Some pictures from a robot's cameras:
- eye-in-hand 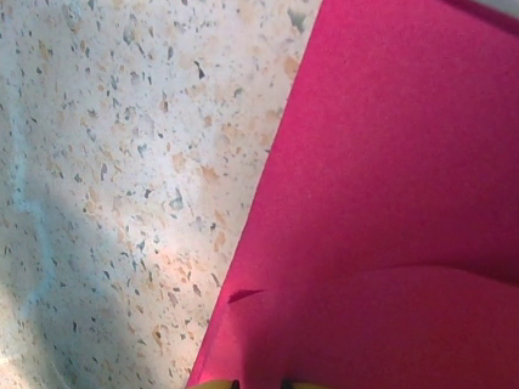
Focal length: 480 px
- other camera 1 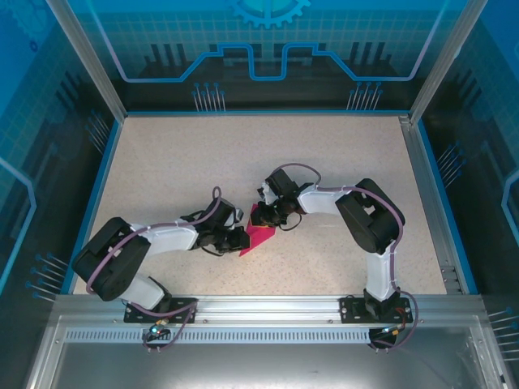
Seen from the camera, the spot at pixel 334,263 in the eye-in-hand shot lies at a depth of 0.074 m.
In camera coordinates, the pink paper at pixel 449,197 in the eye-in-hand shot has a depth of 0.060 m.
